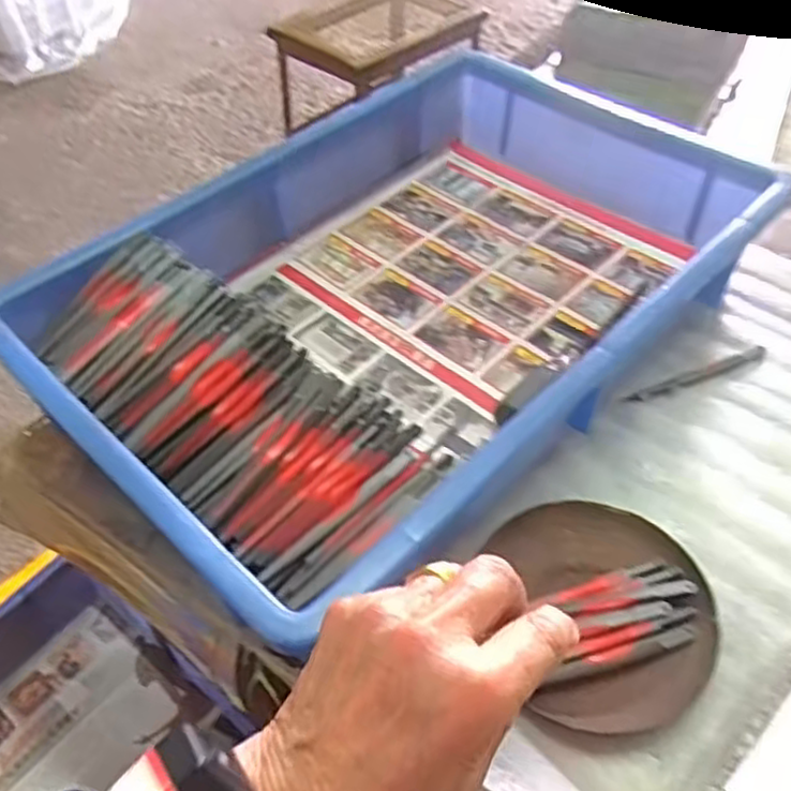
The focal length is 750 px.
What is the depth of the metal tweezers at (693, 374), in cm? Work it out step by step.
Opposite edges: (624, 402), (766, 350)
True span parallel to the image plane ≈ 9.4 cm
Apparent span = sqrt((766 - 624)^2 + (402 - 350)^2) = 151 px
Depth = focal length * true span / apparent span = 750 * 9.4 / 151 = 46.7 cm
